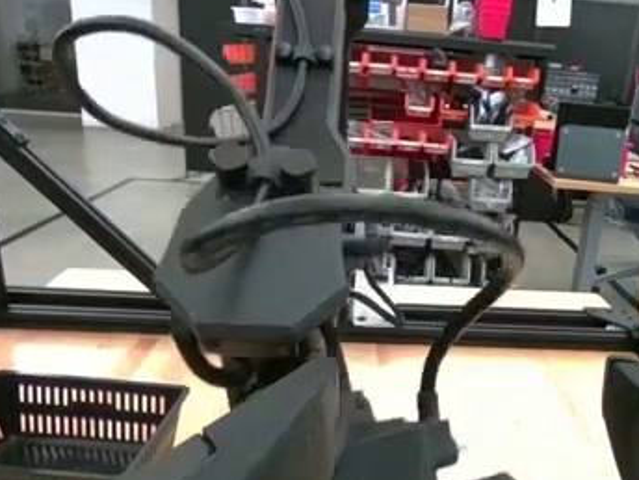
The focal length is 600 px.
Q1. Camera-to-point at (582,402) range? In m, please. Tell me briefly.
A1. I'd estimate 0.54 meters.

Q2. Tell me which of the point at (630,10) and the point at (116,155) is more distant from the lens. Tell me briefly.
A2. The point at (116,155) is further.

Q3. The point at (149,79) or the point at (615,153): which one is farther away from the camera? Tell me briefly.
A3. The point at (149,79) is the more distant one.

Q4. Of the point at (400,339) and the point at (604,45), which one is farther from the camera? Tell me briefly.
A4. The point at (604,45) sits farther back.

